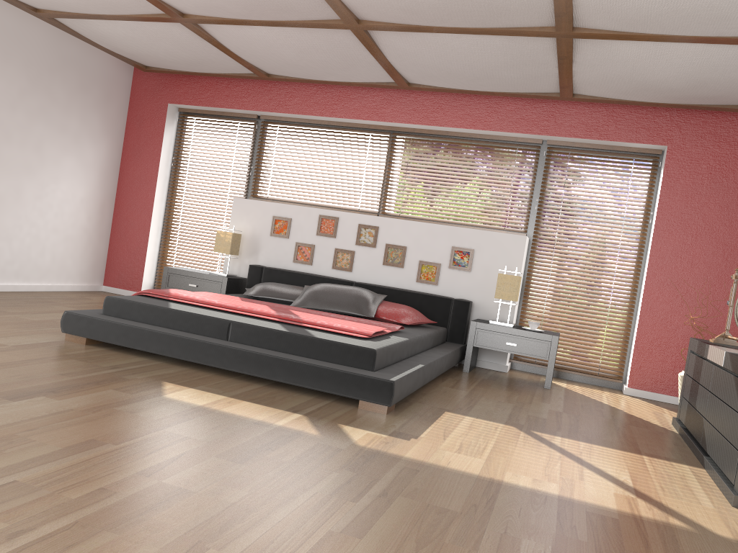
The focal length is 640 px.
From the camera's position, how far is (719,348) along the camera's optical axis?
11.5 feet

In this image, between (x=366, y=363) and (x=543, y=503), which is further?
(x=366, y=363)

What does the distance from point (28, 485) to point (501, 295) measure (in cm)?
405

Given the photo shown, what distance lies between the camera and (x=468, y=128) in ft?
19.1

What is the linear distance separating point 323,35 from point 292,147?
201 cm

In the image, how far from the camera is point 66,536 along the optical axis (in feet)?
5.26

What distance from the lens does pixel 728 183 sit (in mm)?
5158

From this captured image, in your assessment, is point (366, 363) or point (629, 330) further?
point (629, 330)

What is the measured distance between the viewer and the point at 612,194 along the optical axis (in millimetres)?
5590

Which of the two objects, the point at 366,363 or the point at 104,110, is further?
the point at 104,110

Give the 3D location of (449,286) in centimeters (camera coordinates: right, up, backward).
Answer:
(72, -9, -573)

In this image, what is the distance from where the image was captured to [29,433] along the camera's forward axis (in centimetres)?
228

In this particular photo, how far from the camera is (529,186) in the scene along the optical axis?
587cm

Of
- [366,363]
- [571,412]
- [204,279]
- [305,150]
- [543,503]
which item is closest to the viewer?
[543,503]

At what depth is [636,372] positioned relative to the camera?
5.34m

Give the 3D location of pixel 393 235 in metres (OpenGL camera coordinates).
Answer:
(0.23, 0.38, -5.90)

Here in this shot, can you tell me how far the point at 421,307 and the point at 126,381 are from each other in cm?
293

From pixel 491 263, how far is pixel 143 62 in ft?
12.8

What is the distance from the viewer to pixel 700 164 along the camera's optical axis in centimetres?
522

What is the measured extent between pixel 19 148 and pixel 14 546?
5.10 metres

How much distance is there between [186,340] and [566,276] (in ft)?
11.4

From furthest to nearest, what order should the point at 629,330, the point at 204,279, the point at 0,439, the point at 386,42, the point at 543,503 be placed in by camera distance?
the point at 204,279 > the point at 629,330 > the point at 386,42 > the point at 543,503 > the point at 0,439

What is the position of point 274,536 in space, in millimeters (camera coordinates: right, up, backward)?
(-263, -723, -1772)
